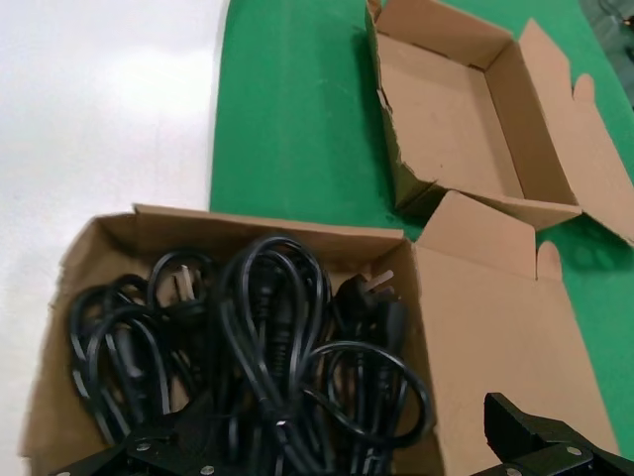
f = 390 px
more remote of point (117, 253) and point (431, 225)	point (431, 225)
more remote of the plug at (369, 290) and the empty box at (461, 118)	the empty box
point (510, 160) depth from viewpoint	459 mm
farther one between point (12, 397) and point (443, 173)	point (443, 173)
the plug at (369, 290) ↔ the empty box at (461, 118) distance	284 mm
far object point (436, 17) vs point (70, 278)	point (436, 17)
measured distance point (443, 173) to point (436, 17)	192 mm
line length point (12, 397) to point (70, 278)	71 mm
